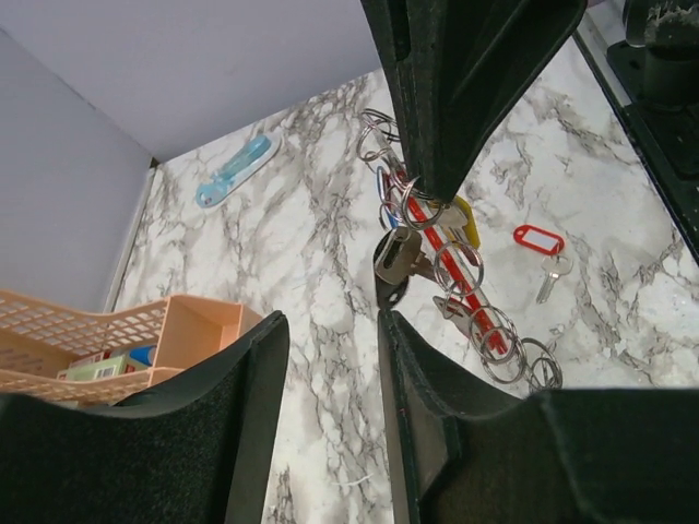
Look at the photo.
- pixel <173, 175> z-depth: 77cm
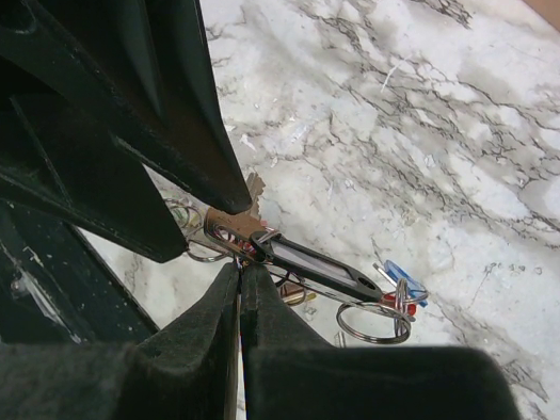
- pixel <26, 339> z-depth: 39cm
